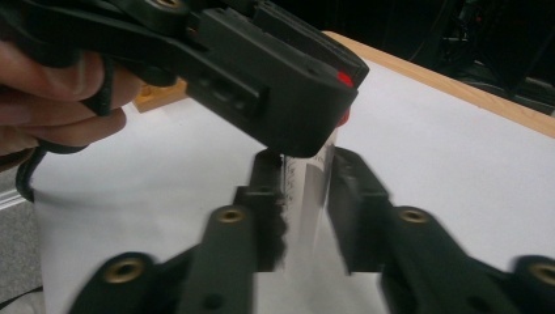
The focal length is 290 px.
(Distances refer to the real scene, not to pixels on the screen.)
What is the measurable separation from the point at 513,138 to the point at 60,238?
1.551 feet

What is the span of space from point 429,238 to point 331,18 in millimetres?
1634

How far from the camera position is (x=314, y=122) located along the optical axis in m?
0.079

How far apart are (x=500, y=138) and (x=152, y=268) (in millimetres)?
399

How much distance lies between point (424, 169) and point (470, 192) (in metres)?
0.045

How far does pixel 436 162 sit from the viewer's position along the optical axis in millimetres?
299

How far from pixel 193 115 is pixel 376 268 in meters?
0.327

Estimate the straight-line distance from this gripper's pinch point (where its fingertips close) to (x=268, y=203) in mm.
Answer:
41

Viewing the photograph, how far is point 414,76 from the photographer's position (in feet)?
1.612

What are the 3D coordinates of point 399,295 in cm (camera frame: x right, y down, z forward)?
(2.8, 3.2, 6.5)

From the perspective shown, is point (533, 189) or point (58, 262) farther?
point (533, 189)

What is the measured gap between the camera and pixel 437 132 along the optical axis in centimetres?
33.8

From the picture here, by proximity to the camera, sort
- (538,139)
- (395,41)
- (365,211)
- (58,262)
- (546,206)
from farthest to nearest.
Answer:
(395,41)
(538,139)
(546,206)
(58,262)
(365,211)

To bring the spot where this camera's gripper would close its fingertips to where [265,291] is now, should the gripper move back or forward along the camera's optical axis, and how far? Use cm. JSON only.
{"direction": "forward", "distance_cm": 8.8}

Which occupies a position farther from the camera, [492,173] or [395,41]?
[395,41]

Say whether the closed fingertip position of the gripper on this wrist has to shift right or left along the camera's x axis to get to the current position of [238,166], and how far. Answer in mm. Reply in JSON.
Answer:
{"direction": "left", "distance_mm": 48}

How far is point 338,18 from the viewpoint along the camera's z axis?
58.98 inches

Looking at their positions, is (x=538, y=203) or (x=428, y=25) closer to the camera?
(x=538, y=203)

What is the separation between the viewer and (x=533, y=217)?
0.807 feet

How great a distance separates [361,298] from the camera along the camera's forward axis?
0.196 m

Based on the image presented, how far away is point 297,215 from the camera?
0.086 metres

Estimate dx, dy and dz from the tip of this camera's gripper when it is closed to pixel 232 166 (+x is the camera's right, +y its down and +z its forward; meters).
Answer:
(-0.055, 0.004, 0.182)

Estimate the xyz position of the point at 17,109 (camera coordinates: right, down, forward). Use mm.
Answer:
(-98, -18, 106)

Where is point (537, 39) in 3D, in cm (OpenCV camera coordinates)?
(115.1, -51.6, 125.4)

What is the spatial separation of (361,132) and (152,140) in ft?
0.801

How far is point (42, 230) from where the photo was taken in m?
0.237

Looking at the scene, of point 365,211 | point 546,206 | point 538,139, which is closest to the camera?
point 365,211
